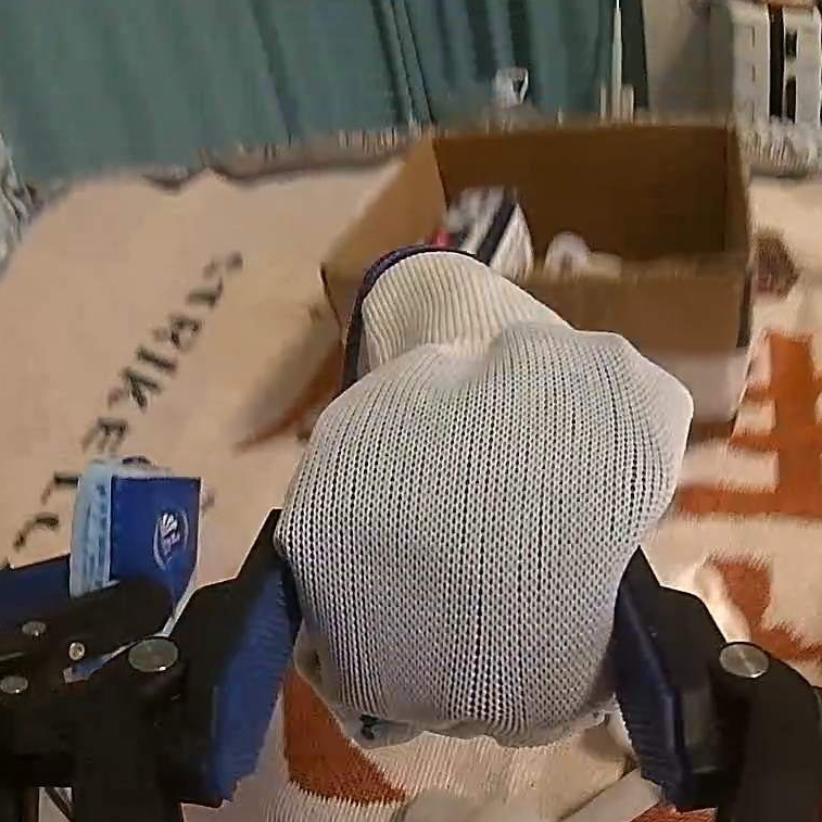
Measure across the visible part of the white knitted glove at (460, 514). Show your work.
Physical size: about 5.8 cm
Edges: (296, 466), (628, 563)
Size in the image = sqrt((628 - 296)^2 + (563 - 466)^2) = 346 px
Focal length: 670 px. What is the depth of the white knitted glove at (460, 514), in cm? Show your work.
Distance = focal length * physical size / size in the image = 670 * 5.8 / 346 = 11.2 cm
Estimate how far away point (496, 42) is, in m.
2.135
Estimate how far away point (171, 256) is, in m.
0.614
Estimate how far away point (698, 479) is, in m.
0.324
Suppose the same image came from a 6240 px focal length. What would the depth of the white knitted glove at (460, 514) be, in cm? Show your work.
Distance = focal length * physical size / size in the image = 6240 * 5.8 / 346 = 104.6 cm
